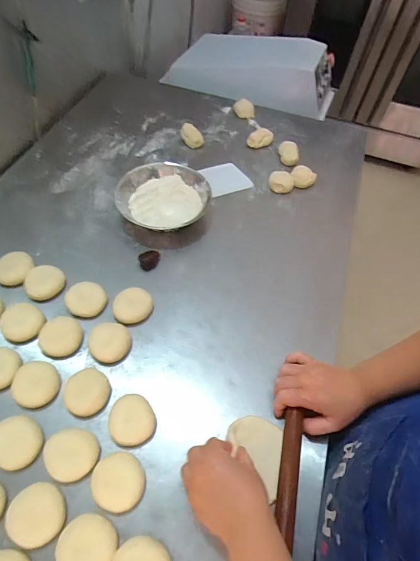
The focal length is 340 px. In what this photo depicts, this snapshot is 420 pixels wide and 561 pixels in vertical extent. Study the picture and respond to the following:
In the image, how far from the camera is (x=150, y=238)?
70.1 cm

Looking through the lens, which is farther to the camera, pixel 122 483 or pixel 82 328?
pixel 82 328

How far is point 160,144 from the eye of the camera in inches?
35.21

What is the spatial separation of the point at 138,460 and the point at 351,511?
27.3 centimetres

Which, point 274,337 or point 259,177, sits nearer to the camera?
point 274,337

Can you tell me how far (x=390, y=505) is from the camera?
12.01 inches

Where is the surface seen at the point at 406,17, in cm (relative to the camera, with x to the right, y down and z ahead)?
(93.2, -124.7, 163.8)

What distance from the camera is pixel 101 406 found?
0.511 metres

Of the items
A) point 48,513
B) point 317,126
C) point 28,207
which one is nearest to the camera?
point 48,513

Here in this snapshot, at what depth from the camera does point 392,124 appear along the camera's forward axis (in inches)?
76.56

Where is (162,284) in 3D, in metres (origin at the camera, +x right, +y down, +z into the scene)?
(-0.089, 0.007, 0.645)

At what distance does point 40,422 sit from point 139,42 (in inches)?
53.96

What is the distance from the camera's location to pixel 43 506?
0.436m

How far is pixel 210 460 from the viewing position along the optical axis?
412mm

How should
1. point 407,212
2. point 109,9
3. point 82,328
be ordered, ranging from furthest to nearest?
point 407,212 → point 109,9 → point 82,328

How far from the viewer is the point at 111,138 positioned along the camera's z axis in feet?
2.907

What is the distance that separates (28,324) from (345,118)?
2160mm

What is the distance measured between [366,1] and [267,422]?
2158 millimetres

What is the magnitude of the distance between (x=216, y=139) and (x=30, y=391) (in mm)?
731

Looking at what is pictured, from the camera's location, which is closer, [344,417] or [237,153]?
[344,417]

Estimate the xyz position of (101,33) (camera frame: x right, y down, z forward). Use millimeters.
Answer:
(-373, -848, 1187)

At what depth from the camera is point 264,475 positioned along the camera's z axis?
1.527ft

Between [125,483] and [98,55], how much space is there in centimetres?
135.9
